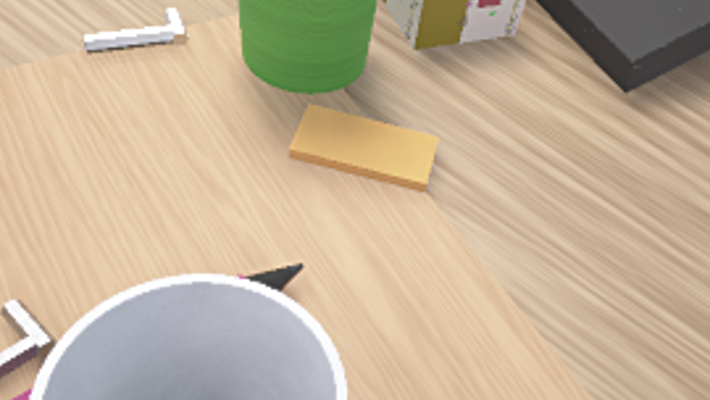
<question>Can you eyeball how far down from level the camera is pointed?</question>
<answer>about 49°</answer>
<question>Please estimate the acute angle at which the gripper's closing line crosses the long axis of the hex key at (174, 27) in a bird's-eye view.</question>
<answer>about 24°</answer>
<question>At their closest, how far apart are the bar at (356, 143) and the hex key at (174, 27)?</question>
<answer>about 2.8 inches</answer>
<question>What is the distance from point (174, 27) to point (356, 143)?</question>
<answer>about 4.2 inches</answer>
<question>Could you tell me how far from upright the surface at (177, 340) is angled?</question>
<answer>about 1°</answer>
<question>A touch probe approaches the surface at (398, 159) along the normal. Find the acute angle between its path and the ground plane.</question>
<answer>about 90°</answer>
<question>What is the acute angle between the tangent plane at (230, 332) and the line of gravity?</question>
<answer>about 1°</answer>
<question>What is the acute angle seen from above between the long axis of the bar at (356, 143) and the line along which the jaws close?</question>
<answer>about 10°</answer>
